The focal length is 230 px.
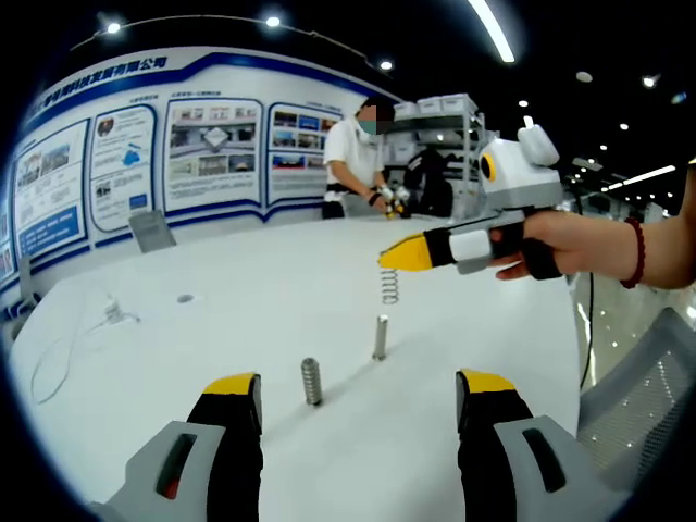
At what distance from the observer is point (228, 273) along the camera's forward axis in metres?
0.503

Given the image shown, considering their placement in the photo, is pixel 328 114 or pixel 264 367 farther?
pixel 328 114

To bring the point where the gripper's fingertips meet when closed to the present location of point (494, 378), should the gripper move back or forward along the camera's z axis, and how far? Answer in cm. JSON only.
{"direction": "back", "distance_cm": 3.1}

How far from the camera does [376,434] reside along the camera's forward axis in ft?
0.532

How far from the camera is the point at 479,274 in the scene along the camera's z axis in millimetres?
538

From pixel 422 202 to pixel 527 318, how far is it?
7.221ft

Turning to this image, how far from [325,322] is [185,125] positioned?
2.128 meters

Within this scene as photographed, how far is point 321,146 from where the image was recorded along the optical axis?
2344 mm

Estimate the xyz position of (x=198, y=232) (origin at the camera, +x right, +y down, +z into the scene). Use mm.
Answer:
(-1405, -313, 1720)

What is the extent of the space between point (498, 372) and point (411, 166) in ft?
7.419

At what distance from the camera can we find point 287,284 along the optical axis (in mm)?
459

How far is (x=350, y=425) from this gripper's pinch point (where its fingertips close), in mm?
100

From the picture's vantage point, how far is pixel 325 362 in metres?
0.253

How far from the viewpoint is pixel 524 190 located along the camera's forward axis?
5.44 inches

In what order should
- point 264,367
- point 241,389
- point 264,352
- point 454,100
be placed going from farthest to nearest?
point 454,100 → point 264,352 → point 264,367 → point 241,389

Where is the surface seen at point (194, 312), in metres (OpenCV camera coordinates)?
(-0.280, 0.080, 0.327)

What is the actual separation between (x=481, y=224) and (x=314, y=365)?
0.578 ft

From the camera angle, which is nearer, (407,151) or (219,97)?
(219,97)

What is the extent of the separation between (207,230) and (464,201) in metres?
2.418

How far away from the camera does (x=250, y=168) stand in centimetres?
188.7

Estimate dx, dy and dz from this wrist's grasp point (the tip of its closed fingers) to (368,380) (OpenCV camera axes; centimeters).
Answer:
(1.1, 6.4, 11.3)

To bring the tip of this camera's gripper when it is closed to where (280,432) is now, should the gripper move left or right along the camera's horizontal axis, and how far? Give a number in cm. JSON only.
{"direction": "left", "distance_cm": 6.9}

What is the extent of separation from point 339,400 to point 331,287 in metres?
0.269

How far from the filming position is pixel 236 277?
47.9 centimetres

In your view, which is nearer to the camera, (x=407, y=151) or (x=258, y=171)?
(x=258, y=171)

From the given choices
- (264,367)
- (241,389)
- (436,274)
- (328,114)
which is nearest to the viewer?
(241,389)

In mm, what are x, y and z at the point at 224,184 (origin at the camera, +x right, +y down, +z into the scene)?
(-1178, -750, 1760)
